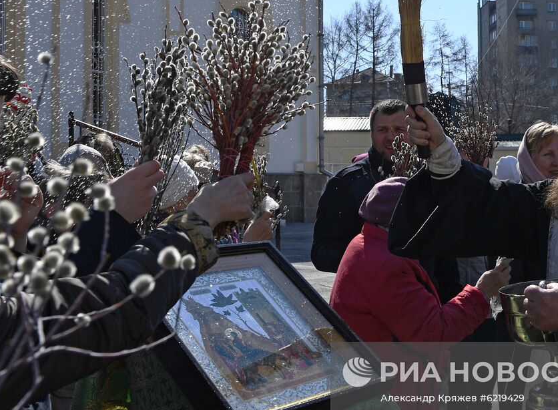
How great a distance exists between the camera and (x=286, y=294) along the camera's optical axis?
241 cm

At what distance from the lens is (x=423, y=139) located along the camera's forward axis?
102 inches

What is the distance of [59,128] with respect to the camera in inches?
354

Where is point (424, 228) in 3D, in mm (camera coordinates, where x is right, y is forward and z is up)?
(558, 2751, -89)

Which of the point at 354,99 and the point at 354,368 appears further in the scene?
the point at 354,99

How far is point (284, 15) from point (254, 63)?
15058 mm

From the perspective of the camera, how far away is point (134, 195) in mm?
1902

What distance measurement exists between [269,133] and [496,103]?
29.9 meters

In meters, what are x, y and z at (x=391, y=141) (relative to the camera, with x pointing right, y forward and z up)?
(0.69, 4.43, 0.39)

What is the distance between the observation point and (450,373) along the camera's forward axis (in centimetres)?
366

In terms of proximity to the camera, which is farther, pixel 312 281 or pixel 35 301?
pixel 312 281

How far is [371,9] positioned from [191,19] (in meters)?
16.6

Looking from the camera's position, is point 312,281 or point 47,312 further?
point 312,281

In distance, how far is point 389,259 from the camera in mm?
2843

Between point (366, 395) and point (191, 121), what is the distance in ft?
3.13

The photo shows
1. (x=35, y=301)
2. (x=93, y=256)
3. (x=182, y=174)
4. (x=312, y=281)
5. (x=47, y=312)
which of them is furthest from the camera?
(x=312, y=281)

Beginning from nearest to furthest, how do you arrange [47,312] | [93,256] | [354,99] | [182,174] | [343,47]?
[47,312], [93,256], [182,174], [343,47], [354,99]

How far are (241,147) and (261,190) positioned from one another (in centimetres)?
31

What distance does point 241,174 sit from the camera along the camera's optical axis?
2047mm

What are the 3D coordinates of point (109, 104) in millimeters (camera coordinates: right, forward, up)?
(-2593, 11360, 1554)

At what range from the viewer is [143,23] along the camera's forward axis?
14131mm

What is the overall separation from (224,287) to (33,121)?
95 centimetres

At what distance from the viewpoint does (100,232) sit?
2.10 m
